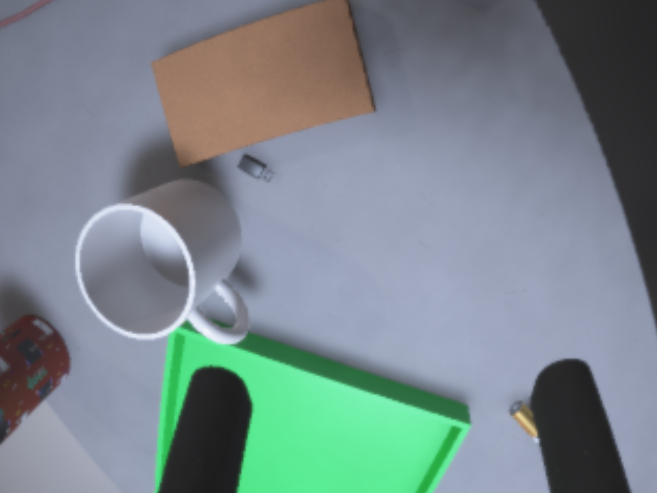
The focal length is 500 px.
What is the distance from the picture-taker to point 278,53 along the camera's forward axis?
0.295 m

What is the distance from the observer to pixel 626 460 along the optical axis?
356mm

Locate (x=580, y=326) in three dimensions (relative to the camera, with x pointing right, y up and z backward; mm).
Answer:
(187, -55, -332)

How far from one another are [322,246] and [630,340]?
9.71 inches

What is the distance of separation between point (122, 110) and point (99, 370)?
23.0 cm

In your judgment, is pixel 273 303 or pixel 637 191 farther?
pixel 637 191

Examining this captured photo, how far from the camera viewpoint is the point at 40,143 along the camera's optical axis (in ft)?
1.186

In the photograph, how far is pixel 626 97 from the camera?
0.688 metres

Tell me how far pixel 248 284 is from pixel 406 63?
0.191 metres

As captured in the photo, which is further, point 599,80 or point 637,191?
point 637,191

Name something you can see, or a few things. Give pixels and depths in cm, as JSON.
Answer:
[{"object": "tray", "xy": [318, 464], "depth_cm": 40.2}, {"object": "plug", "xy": [255, 168], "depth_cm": 33.3}, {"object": "battery", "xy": [523, 418], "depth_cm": 34.5}, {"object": "mug", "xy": [152, 263], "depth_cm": 37.0}, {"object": "can", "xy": [7, 378], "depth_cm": 33.1}, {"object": "box", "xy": [265, 80], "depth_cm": 30.1}]

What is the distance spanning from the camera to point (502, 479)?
1.250 ft

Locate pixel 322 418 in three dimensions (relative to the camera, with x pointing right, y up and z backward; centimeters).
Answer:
(-0.7, -13.9, -38.6)

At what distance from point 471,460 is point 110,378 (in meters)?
0.332

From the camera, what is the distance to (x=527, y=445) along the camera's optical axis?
1.206 feet

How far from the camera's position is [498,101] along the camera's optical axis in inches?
11.89

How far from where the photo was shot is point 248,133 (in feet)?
1.023

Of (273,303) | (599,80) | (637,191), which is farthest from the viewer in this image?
(637,191)
